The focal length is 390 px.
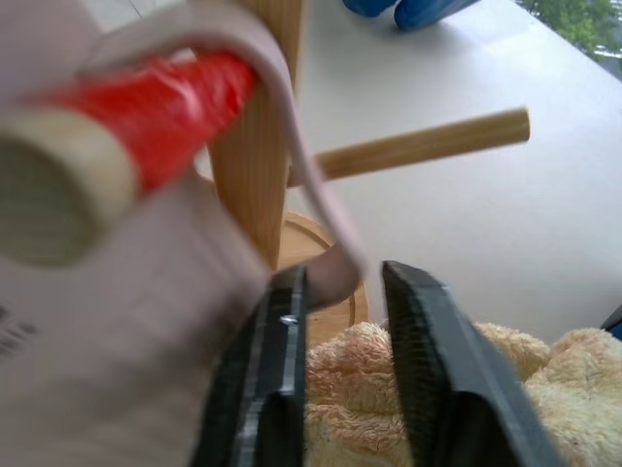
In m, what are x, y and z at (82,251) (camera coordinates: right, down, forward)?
(-0.035, 0.003, 0.060)

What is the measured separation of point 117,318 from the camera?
0.074 meters

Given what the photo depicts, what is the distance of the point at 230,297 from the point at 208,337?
11mm

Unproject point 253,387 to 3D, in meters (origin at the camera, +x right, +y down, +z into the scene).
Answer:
(-0.008, 0.025, 0.061)

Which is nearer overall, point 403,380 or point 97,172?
point 97,172

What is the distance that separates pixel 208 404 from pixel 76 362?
0.030 meters

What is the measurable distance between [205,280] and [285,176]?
0.131 ft

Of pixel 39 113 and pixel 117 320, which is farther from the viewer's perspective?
pixel 117 320

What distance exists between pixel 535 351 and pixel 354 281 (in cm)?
7.6

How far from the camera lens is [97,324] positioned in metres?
0.071

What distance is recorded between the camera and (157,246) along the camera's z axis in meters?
0.077

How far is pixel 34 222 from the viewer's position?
5.6 centimetres

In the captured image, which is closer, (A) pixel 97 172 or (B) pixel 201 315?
(A) pixel 97 172

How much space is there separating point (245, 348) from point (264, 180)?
59 millimetres

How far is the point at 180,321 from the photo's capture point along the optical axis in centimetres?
8.5

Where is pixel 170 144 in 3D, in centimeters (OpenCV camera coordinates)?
(-2.1, -1.4, 6.0)

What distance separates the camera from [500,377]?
0.200 ft

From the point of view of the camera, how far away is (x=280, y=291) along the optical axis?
0.268 ft

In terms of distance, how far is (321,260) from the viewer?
0.339ft

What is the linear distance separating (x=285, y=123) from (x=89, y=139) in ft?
0.142

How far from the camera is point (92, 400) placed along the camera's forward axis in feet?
0.252
